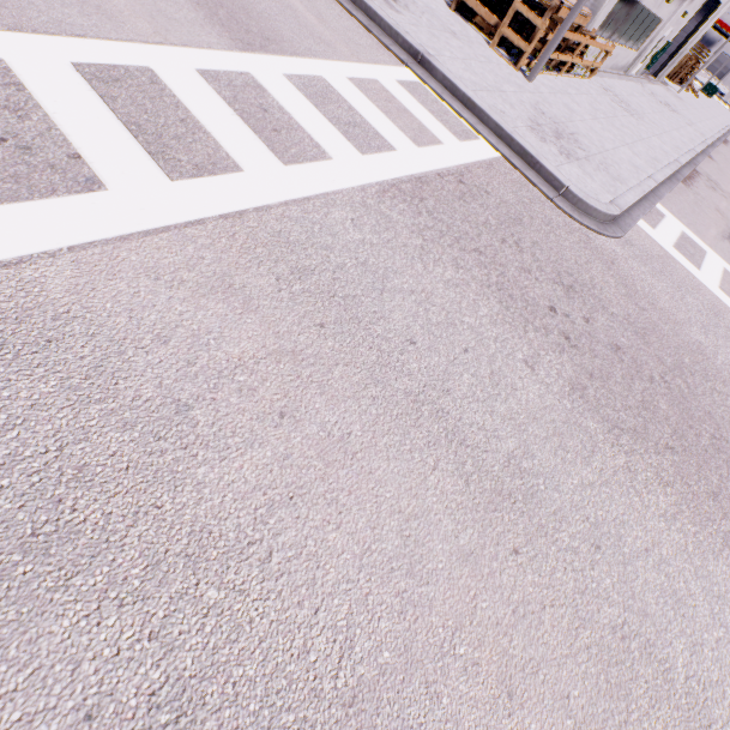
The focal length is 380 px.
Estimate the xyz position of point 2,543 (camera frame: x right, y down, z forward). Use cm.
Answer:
(-184, 91, 198)

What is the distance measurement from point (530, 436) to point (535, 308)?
2095 mm

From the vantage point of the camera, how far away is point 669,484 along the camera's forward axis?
4374 millimetres

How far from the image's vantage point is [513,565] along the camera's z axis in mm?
3054

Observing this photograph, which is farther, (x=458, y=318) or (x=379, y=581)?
(x=458, y=318)

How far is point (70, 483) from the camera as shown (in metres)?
2.21

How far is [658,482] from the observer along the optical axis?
170 inches

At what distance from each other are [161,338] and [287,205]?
2183 millimetres

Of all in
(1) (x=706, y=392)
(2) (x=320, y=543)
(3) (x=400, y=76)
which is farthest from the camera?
(3) (x=400, y=76)

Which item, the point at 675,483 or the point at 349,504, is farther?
the point at 675,483

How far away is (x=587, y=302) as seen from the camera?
5.91m

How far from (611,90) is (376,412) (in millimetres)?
20779

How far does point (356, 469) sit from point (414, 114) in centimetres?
683

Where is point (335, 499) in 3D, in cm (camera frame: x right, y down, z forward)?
(-21, 97, 276)

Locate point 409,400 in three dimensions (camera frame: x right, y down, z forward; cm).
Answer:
(41, 33, 350)

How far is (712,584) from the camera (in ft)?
12.5

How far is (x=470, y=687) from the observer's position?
2473 millimetres

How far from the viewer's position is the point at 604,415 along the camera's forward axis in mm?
4570

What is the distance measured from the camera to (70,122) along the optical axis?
363cm

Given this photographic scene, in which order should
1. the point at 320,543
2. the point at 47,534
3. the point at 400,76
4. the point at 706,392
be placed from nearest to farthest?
the point at 47,534 → the point at 320,543 → the point at 706,392 → the point at 400,76

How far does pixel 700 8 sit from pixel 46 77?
3716 centimetres

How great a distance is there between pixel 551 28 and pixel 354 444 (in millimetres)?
17013

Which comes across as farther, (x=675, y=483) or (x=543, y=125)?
(x=543, y=125)
